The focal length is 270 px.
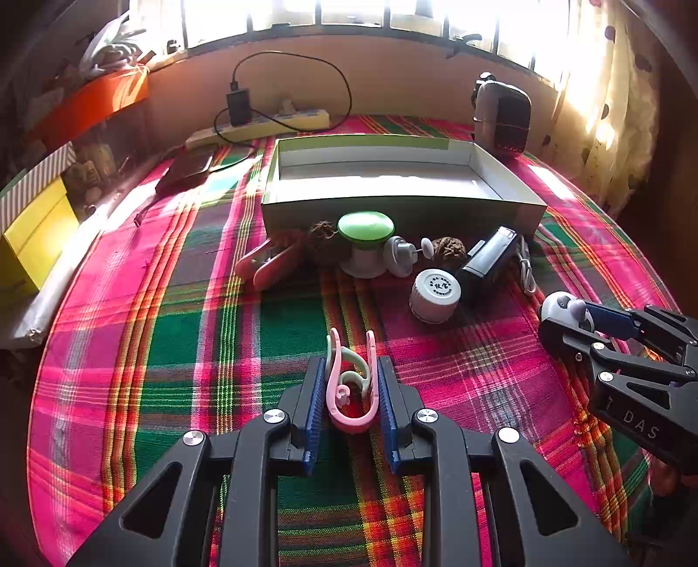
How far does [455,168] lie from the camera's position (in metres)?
0.29

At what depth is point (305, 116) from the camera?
382mm

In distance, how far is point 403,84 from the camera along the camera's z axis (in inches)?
17.46

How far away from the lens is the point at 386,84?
441mm

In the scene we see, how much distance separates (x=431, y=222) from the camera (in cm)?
18.9

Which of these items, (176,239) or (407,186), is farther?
(407,186)

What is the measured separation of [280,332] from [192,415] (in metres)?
0.07

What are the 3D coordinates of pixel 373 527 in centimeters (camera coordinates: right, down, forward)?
(1.0, 9.6, 8.1)

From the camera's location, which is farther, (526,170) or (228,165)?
(526,170)

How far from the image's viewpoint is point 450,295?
13.7 cm

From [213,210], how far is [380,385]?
22.2cm

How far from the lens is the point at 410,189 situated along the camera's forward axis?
9.63 inches

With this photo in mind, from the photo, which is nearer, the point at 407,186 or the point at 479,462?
the point at 479,462

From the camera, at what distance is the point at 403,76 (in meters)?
0.43

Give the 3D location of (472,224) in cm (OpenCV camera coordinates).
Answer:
(9.8, -5.7, 19.2)

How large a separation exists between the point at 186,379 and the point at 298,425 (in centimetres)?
8.8

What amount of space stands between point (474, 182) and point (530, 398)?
0.25 metres
